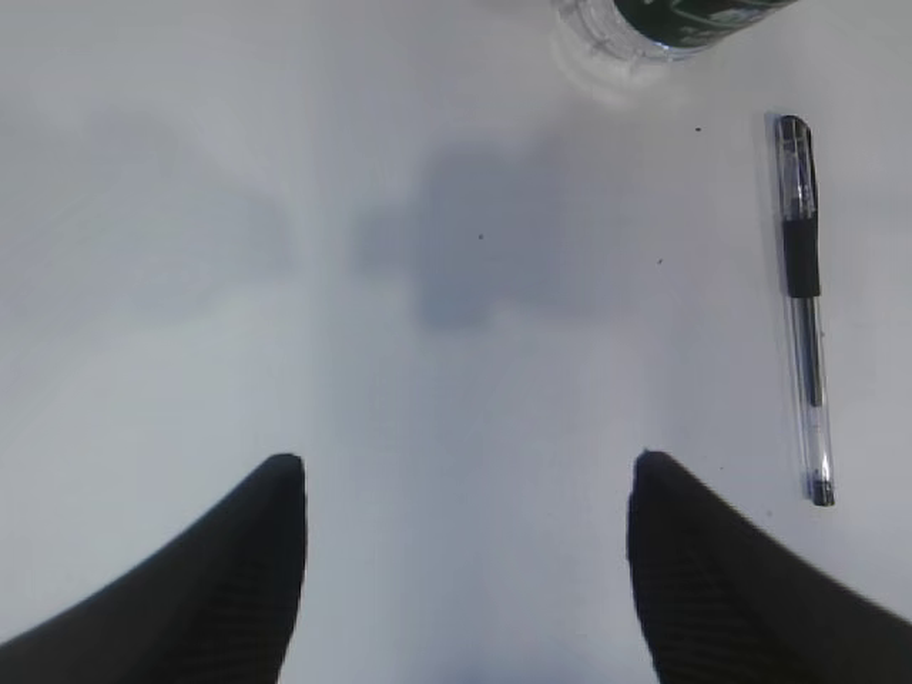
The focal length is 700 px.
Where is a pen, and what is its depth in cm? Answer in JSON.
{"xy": [793, 134], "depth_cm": 26.8}
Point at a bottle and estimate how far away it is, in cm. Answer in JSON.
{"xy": [629, 29], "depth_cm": 23.0}
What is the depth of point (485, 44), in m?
0.246
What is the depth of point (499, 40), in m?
0.247
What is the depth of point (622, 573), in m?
0.268
